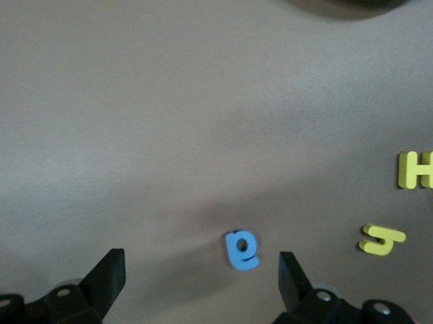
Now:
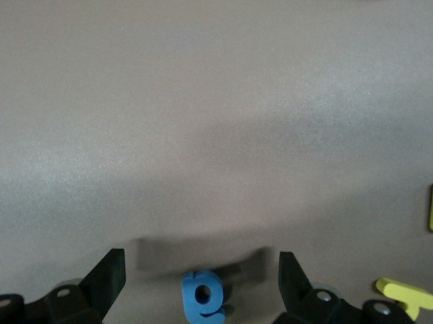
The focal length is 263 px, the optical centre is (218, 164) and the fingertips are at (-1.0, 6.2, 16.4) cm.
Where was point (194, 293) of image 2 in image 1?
[236, 245]
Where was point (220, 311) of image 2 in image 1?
[255, 256]
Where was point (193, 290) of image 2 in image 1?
[235, 243]
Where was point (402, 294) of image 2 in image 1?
[381, 233]
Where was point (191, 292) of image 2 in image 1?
[233, 244]
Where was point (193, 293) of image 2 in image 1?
[234, 245]
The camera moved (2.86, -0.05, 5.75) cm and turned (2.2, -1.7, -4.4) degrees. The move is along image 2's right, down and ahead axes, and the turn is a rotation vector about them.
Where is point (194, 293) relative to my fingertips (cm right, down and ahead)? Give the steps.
Same point in image 1: (236, 245)
Lens distortion: small
With the camera's turn undone = (236, 245) rotated by (-2.2, 1.7, 4.4) degrees = (237, 258)
Parallax in x = 237 - 194 = 43 px
Pixels from centre = 237 - 218 = 19 px
Depth = (focal length × move right - pixels from centre × move ahead) / parallax = (263 × 2.86 - 19 × 5.75) / 43 = (752.18 - 109.25) / 43 = 642.93 / 43 = 15.0 cm
Right of the camera = (x - centre x) × depth / focal length = (194 - 218) × 15.0 / 263 = -1.4 cm
Down from the camera = (y - centre y) × depth / focal length = (293 - 164) × 15.0 / 263 = 7.4 cm
From the fingertips = (right, down, depth) - fingertips = (-1.4, 7.4, 15.0) - (-1.0, 6.2, 16.4) = (-0.4, 1.2, -1.4) cm
Would closing now pinch that exact spot? maybe
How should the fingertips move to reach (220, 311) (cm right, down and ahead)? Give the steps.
Same point in image 1: (255, 256)
Lens distortion: small
With the camera's turn undone = (255, 256) rotated by (-2.2, 1.7, 4.4) degrees = (256, 271)
Parallax in y = 271 - 311 = -40 px
Pixels from centre = 271 - 164 = 107 px
Depth = (focal length × move down - pixels from centre × move ahead) / parallax = (263 × (-0.05) - 107 × 5.75) / (-40) = (-13.15 - 615.25) / (-40) = -628.4 / (-40) = 15.7 cm
Right of the camera = (x - centre x) × depth / focal length = (220 - 218) × 15.7 / 263 = 0.1 cm
Down from the camera = (y - centre y) × depth / focal length = (311 - 164) × 15.7 / 263 = 8.8 cm
From the fingertips = (right, down, depth) - fingertips = (0.1, 8.8, 15.7) - (-1.0, 6.2, 16.4) = (1.1, 2.6, -0.7) cm
Would closing now pinch that exact spot? no
